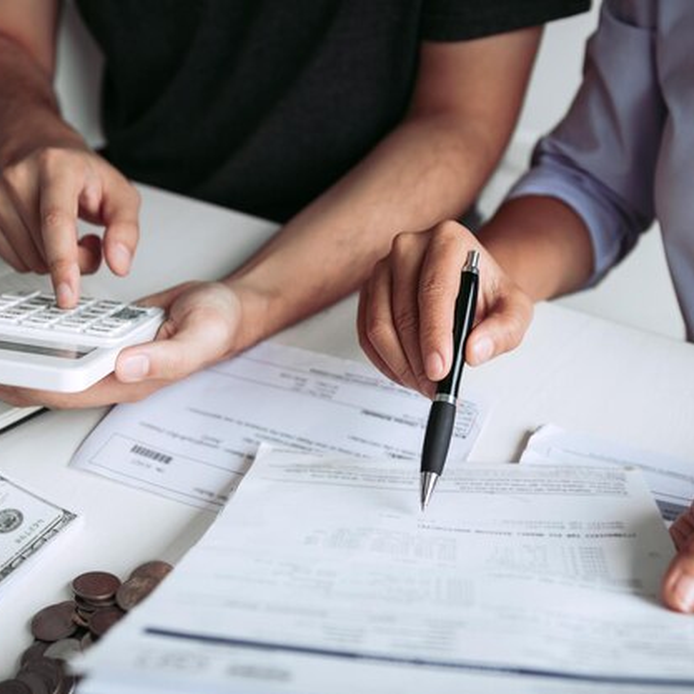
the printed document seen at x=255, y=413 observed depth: 69.5 centimeters
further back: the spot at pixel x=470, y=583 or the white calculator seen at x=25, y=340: The white calculator seen at x=25, y=340
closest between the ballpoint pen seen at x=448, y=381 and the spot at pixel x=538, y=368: The ballpoint pen seen at x=448, y=381
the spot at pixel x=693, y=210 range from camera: 78.2 centimeters
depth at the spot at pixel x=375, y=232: 86.0 centimeters
